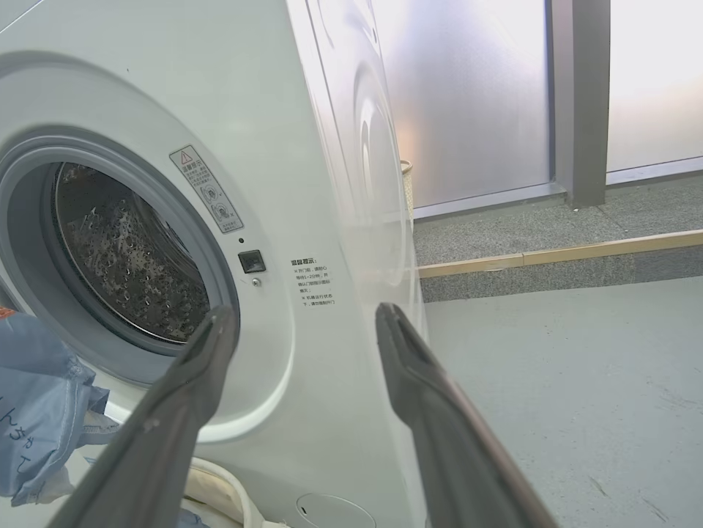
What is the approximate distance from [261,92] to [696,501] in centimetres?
67.1

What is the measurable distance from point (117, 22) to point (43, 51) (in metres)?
0.078

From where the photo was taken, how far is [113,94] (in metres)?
0.261

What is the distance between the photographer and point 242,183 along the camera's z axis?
10.27 inches

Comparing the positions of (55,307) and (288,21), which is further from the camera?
(55,307)

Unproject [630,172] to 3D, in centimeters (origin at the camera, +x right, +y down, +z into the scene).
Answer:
(71.7, -23.7, 100.9)

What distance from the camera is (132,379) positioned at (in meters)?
0.431

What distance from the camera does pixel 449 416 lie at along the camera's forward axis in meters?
0.074

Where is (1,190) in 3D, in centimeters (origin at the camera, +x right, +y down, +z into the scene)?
(-36.7, -7.8, 32.7)

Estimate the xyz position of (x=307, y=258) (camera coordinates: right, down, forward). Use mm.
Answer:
(-35, -4, 279)

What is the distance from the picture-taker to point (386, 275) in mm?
403

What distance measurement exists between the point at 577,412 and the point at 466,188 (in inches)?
26.02

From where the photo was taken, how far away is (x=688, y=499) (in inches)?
18.62

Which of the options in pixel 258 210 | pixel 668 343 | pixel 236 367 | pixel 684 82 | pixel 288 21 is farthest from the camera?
pixel 684 82

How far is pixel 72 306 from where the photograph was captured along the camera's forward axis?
442mm

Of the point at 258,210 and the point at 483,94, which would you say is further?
the point at 483,94

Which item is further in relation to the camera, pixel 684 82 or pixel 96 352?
pixel 684 82

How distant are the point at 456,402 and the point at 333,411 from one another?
0.305 meters

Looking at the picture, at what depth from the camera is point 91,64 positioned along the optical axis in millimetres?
242

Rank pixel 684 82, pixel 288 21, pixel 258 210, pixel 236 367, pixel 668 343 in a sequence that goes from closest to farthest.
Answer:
pixel 288 21
pixel 258 210
pixel 236 367
pixel 668 343
pixel 684 82

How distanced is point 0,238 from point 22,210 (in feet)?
0.147

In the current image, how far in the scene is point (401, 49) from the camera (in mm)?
939

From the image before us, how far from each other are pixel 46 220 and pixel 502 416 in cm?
74.1
